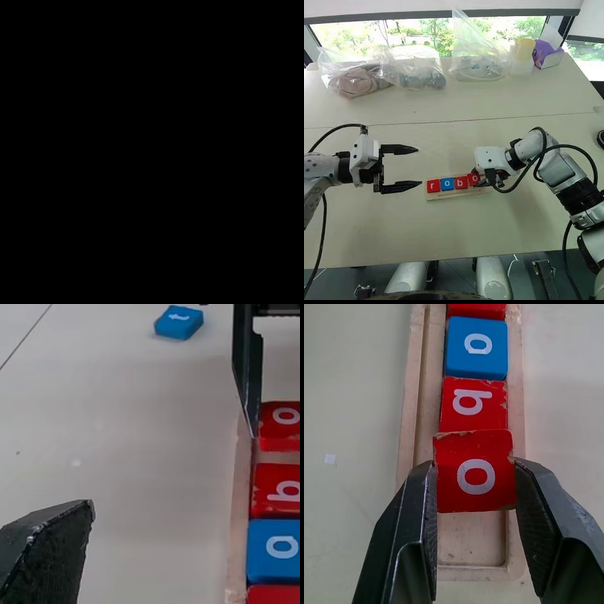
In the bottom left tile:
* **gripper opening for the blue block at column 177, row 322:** 3.4 centimeters
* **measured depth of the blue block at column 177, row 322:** 34.5 centimeters
